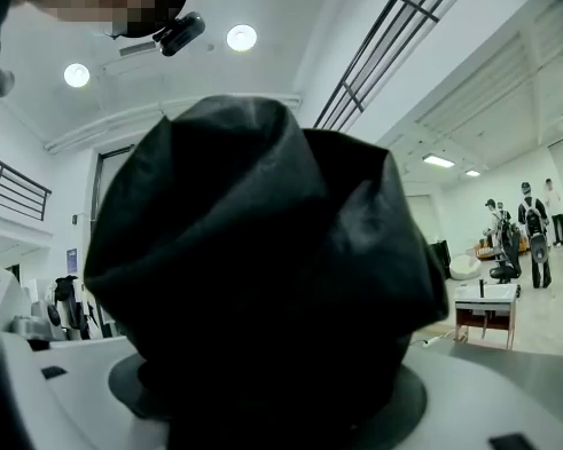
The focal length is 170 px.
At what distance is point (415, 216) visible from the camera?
14.354 feet

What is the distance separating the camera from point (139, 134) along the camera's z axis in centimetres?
290.7

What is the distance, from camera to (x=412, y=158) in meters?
2.812

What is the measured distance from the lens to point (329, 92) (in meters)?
2.719

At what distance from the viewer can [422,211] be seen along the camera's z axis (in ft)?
14.737

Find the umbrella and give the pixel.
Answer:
(257, 289)

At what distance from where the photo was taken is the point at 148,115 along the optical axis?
109.82 inches

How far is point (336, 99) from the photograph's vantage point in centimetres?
257.2

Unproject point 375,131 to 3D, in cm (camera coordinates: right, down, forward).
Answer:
(117.0, -118.1, 194.5)

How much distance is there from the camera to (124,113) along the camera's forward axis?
248.2 centimetres
